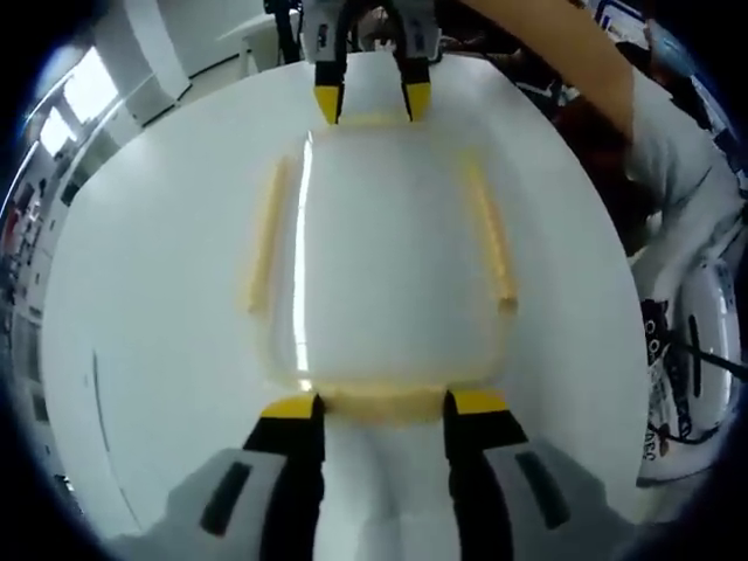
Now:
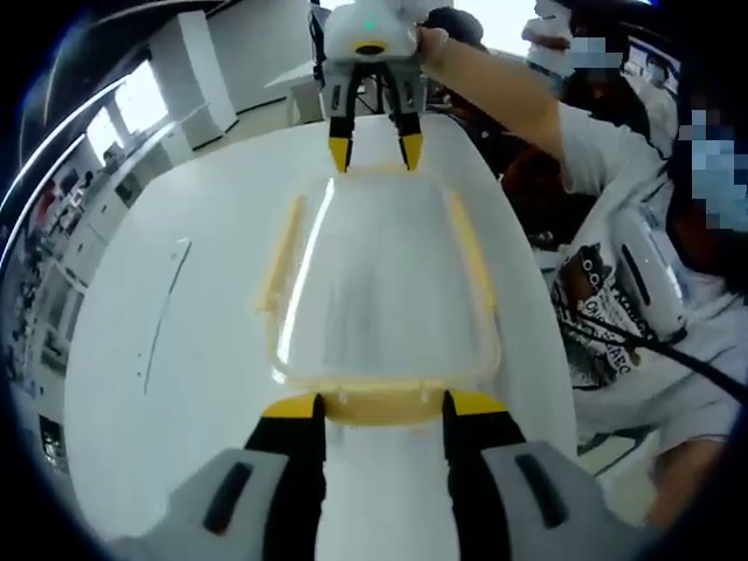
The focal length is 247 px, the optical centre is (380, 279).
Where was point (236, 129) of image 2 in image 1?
[189, 94]
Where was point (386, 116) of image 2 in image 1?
[383, 54]
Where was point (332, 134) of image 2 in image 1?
moved
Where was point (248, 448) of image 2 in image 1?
on the gripper
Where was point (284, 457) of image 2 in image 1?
on the gripper
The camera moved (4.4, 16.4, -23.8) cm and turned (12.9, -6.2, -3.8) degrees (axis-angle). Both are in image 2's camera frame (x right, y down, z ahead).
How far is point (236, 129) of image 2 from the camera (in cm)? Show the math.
Same point in image 1: (189, 94)
Lens distortion: too large to triangulate
Depth ≈ 299.5 cm
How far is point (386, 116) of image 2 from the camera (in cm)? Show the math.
Same point in image 1: (383, 54)
Lens distortion: too large to triangulate
Depth ≈ 57.8 cm
